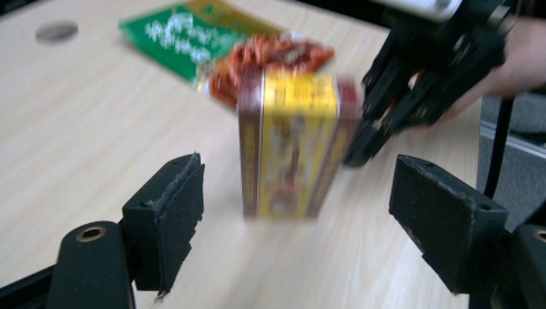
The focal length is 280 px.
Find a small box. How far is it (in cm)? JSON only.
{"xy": [298, 110], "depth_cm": 13.1}
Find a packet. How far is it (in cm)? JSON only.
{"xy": [207, 41], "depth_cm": 35.4}
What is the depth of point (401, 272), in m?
0.21
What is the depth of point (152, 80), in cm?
31.7
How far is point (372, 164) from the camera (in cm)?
26.2
